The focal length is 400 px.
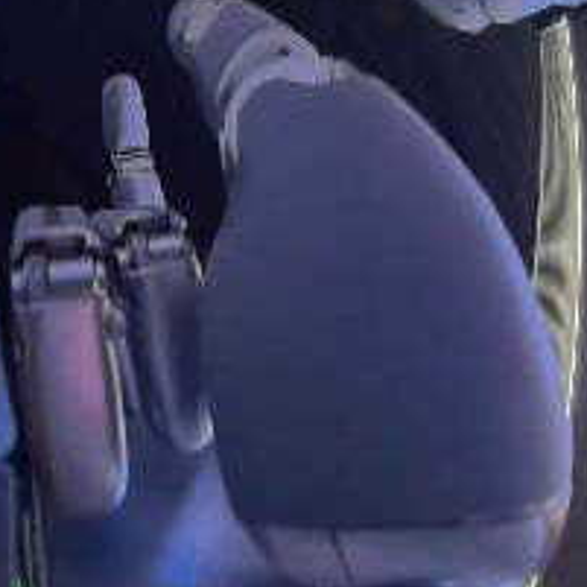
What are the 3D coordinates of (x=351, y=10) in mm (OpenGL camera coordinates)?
(176, 600, -946)

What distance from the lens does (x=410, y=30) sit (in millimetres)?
1111

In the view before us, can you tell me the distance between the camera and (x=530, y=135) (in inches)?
66.08

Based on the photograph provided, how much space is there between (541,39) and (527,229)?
3.954 ft

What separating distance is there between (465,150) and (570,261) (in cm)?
75.5

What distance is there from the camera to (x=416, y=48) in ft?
3.69

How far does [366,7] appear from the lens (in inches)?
38.79

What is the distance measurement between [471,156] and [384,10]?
0.52 m

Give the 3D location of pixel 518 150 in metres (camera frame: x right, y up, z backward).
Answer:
(1.007, 0.444, -1.561)

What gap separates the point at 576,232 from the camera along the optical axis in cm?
156.2

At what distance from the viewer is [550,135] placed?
1751 millimetres

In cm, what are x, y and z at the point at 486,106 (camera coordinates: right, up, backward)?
(77.8, 54.2, -139.5)

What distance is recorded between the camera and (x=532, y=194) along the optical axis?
1.63 m

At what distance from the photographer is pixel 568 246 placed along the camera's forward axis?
1.56 m

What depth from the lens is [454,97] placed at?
1.24 m
